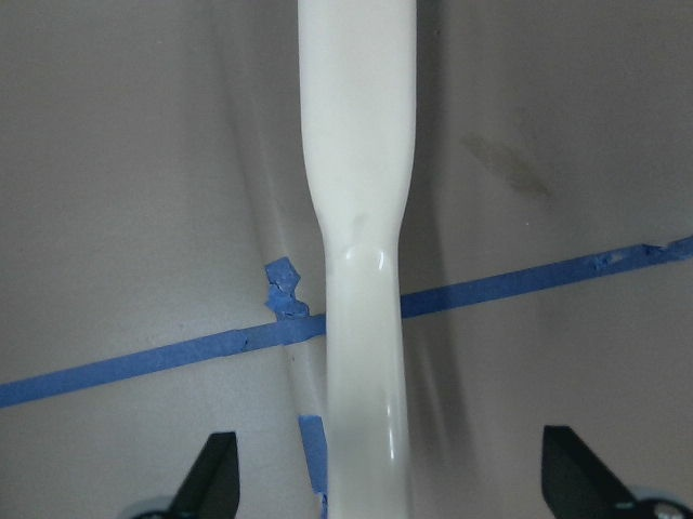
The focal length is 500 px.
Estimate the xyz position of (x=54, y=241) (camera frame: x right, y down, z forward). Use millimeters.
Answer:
(-125, -8, 213)

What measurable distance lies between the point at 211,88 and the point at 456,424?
174 millimetres

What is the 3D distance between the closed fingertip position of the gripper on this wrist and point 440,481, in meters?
0.07

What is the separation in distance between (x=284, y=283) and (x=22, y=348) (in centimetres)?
11.6

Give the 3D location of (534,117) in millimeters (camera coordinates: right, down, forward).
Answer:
(77, -59, 209)

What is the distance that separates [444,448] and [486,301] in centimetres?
6.4

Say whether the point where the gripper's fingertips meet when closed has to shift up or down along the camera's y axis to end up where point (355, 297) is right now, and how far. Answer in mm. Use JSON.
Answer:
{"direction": "up", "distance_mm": 46}

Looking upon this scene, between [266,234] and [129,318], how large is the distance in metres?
0.07

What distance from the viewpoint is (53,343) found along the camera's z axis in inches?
8.41

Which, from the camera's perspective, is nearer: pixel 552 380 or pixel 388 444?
pixel 388 444

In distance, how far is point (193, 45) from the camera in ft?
0.69

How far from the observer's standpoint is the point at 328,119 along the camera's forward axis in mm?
155

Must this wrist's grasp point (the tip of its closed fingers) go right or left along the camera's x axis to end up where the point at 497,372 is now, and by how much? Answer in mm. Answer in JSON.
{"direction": "right", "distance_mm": 50}

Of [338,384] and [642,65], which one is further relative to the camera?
[642,65]

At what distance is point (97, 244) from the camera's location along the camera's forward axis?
213 millimetres

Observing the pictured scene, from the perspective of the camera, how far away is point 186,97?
0.693 ft

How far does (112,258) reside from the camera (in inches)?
8.38

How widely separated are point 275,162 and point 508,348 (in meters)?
0.12

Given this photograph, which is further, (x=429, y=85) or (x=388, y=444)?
(x=429, y=85)

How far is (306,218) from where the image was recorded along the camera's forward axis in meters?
0.21

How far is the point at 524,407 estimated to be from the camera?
0.21 meters

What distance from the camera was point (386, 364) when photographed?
0.14m

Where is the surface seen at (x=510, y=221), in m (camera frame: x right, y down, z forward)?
(0.067, -0.016, 0.209)

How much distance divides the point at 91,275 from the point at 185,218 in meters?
0.05

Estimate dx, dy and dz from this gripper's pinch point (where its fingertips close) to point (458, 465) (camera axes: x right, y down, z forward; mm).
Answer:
(34, 29, 51)
